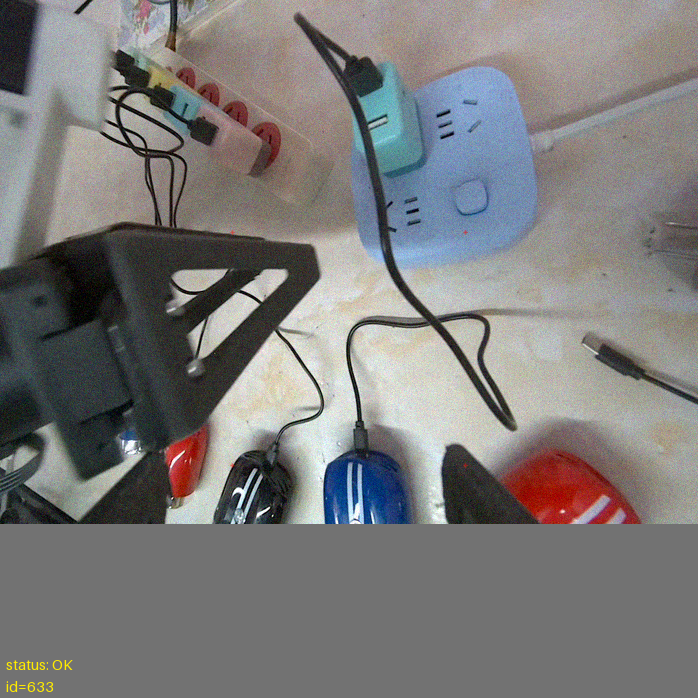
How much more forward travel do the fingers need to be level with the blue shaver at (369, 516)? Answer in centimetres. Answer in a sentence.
I'd say 6.0 cm.
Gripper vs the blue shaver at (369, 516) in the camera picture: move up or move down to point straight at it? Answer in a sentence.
It's down.
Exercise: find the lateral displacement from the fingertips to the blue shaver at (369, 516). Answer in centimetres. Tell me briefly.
Maybe 3.6 cm to the right.
